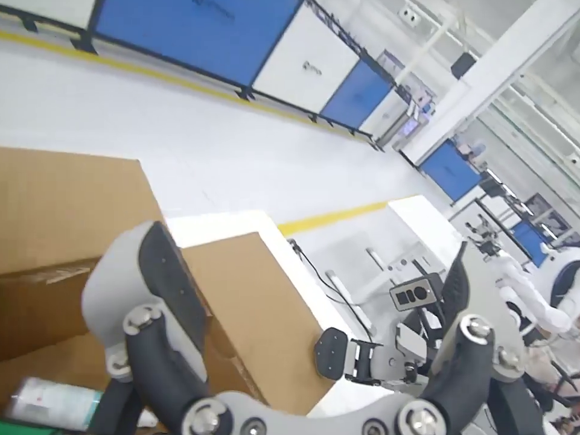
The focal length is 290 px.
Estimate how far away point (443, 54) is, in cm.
596.8
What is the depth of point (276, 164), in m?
2.576
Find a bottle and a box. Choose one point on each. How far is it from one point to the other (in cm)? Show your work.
Bottle: pixel (45, 402), depth ≈ 25.3 cm
Box: pixel (19, 228), depth ≈ 22.0 cm
Offset across the image ≈ 16.5 cm
Depth offset = 25.3 − 22.0 = 3.3 cm
Distance = √(offset across the image² + depth offset²) = √(16.5² + 3.3²) = 16.8 cm
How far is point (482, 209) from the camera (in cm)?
262.6
